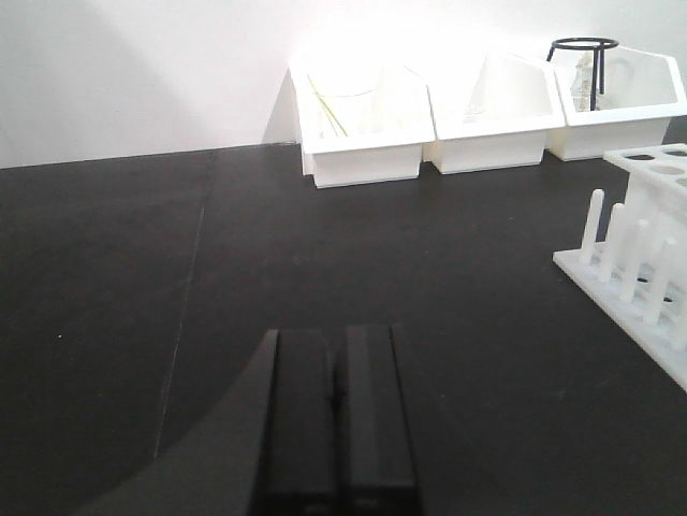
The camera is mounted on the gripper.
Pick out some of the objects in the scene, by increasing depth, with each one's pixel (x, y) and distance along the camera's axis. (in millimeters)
white test tube rack: [638, 276]; 399 mm
black ring stand: [598, 45]; 657 mm
white plastic bin: [643, 90]; 696 mm
white plastic bin: [492, 110]; 779 mm
white plastic bin: [360, 122]; 815 mm

